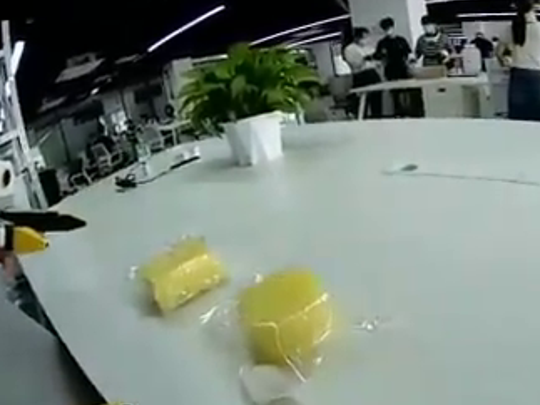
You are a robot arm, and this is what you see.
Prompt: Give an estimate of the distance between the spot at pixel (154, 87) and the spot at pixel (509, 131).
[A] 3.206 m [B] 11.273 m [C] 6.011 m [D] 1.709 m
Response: C

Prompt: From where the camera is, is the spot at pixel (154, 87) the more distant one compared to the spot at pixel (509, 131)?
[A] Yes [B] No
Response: A

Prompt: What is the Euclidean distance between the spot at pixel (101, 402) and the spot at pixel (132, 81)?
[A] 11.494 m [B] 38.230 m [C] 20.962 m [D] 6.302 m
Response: D

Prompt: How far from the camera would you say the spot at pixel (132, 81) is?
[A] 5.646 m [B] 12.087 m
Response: A

